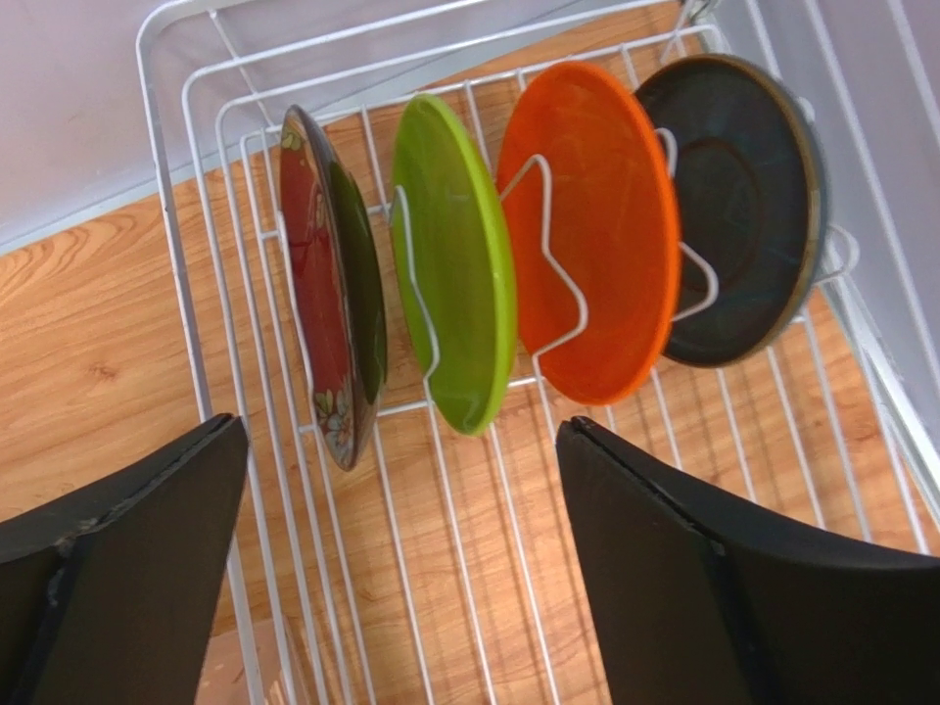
1. Which way is the green plate at column 461, row 246 from the fingertips, left or right, and how far? Use a full sentence.
The off-center distance of the green plate at column 461, row 246 from the gripper centerline is 2.4 centimetres to the right.
2. Relative to the gripper, how far over to the left or right is the orange plate at column 579, row 123? Use a full sentence.
Laterally, the orange plate at column 579, row 123 lies away from the gripper tips by 7.8 centimetres to the right.
3. Determine if the end effector, advanced 18 centimetres along its pointing direction, would still be short of the green plate at column 461, row 246. Answer yes or no.
No.
